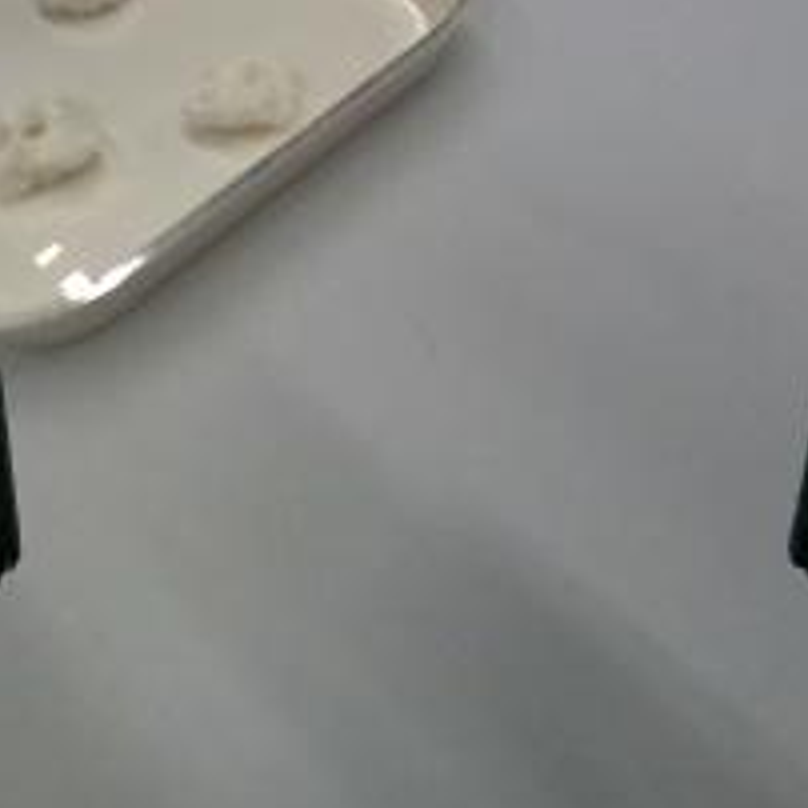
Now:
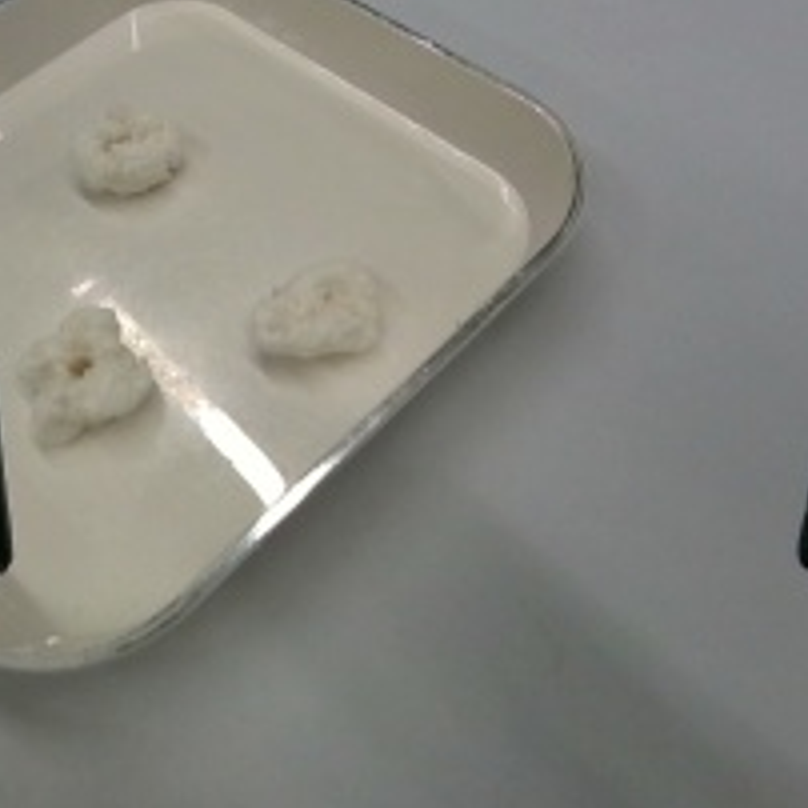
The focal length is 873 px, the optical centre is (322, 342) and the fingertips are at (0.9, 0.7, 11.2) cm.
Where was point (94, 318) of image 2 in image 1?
[46, 92]
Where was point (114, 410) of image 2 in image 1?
[62, 161]
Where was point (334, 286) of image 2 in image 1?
[256, 71]
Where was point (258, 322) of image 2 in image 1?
[189, 98]
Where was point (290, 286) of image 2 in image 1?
[218, 70]
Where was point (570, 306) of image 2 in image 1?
[462, 95]
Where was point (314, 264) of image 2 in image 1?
[242, 63]
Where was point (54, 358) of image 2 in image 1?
[11, 122]
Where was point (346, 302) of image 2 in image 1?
[266, 83]
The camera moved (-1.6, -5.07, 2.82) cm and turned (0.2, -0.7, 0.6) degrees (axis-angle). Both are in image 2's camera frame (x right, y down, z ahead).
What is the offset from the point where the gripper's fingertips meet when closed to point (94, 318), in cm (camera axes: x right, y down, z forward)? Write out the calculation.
In image 1: (46, 92)
Lens distortion: small
Corrected for the turn = (46, 92) rotated by (-0.2, 0.7, -0.6) degrees = (55, 99)
Shift in y = 99 - 318 = -219 px
Pixels from centre = 99 - 342 = -243 px
Depth = (focal length × move down - pixels from centre × move ahead) / shift = (873 × (-5.07) - (-243) × 2.82) / (-219) = (-4426.11 - (-685.26)) / (-219) = -3740.85 / (-219) = 17.1 cm
Right of the camera = (x - centre x) × depth / focal length = (94 - 322) × 17.1 / 873 = -4.5 cm
Down from the camera = (y - centre y) × depth / focal length = (318 - 342) × 17.1 / 873 = -0.5 cm
From the fingertips = (right, down, depth) - fingertips = (-4.5, -0.5, 17.1) - (0.9, 0.7, 11.2) = (-5.4, -1.2, 5.9) cm
If I closed now, would that point be between the fingertips? no
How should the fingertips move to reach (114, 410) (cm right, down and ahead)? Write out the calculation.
In image 1: (62, 161)
Lens distortion: small
Corrected for the turn = (62, 161) rotated by (-0.2, 0.7, -0.6) degrees = (72, 167)
Shift in y = 167 - 410 = -243 px
Pixels from centre = 167 - 342 = -175 px
Depth = (focal length × move down - pixels from centre × move ahead) / shift = (873 × (-5.07) - (-175) × 2.82) / (-243) = (-4426.11 - (-493.5)) / (-243) = -3932.61 / (-243) = 16.2 cm
Right of the camera = (x - centre x) × depth / focal length = (114 - 322) × 16.2 / 873 = -3.9 cm
Down from the camera = (y - centre y) × depth / focal length = (410 - 342) × 16.2 / 873 = 1.3 cm
From the fingertips = (right, down, depth) - fingertips = (-3.9, 1.3, 16.2) - (0.9, 0.7, 11.2) = (-4.8, 0.6, 5.0) cm
If I closed now, would that point be between the fingertips? no
